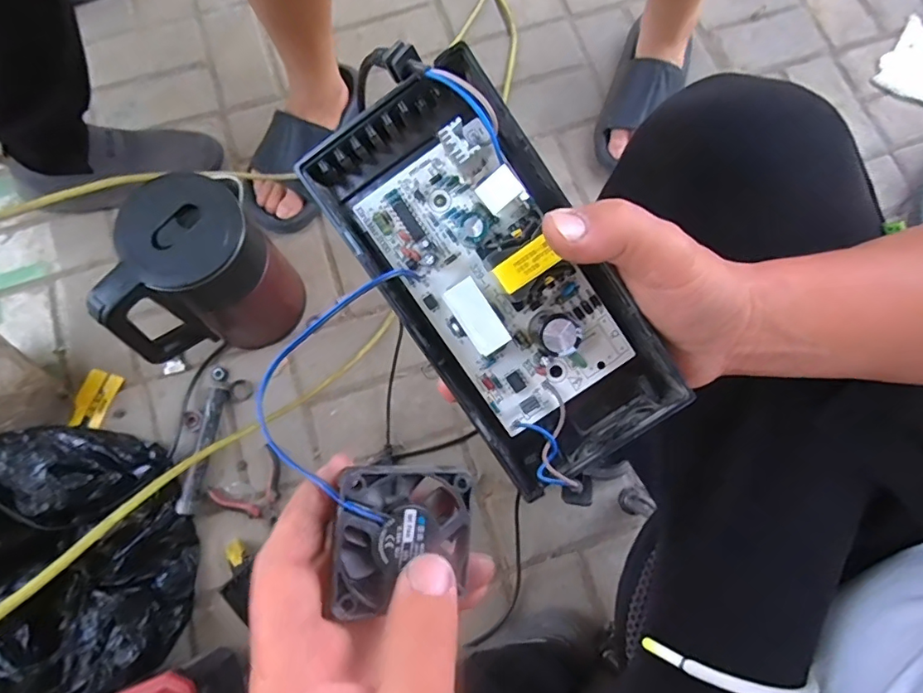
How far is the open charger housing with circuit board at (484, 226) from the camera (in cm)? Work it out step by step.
Opposite edges: (361, 64), (619, 449)
Real span ~ 20.4 cm
Apparent span = sqrt((619 - 361)**2 + (449 - 64)**2) = 463 px
Focal length ~ 520 px
Depth = focal length * real span / apparent span = 520 * 20.4 / 463 = 22.9 cm
